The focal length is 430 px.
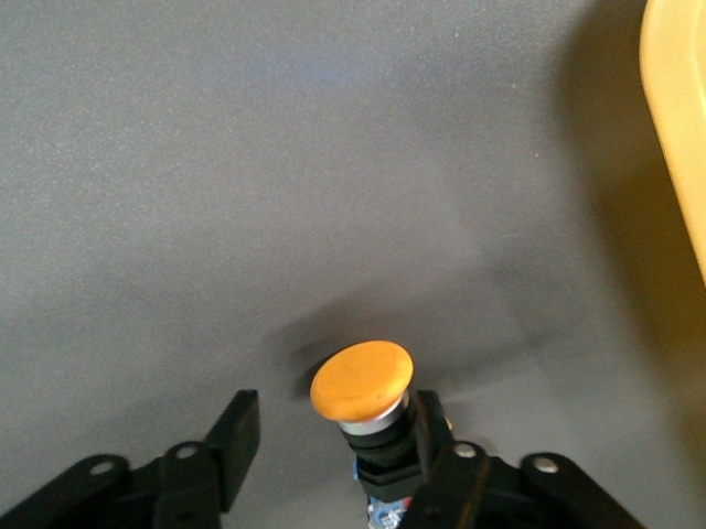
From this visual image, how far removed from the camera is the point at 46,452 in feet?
0.59

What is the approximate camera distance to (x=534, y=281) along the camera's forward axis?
16.7 centimetres

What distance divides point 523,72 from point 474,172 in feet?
0.12

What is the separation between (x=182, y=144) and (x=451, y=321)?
12.0cm

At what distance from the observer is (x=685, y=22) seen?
4.36 inches

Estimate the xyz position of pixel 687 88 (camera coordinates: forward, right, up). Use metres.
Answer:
(0.116, 0.091, 0.049)

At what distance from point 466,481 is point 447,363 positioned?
0.261ft

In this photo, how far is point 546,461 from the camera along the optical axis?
0.10 metres

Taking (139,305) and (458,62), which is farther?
(139,305)

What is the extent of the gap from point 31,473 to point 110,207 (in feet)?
0.42

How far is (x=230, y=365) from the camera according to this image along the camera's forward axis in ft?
0.57

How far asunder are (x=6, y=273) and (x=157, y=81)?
9.2cm

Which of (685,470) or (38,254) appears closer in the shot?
(38,254)

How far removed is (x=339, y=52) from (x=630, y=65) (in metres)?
0.10

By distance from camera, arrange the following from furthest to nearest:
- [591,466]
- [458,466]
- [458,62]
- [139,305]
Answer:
[591,466], [139,305], [458,62], [458,466]

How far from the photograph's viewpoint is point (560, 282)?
16.8 cm

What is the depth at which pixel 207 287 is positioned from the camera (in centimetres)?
16.2

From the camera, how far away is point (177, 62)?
0.450ft

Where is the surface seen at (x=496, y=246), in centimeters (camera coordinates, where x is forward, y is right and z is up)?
(16.2, 5.4, 0.8)

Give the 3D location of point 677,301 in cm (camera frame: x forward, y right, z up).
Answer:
(17.1, 13.0, -1.4)

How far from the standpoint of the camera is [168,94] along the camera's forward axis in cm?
14.0

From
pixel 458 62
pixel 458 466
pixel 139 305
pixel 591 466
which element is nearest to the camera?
pixel 458 466
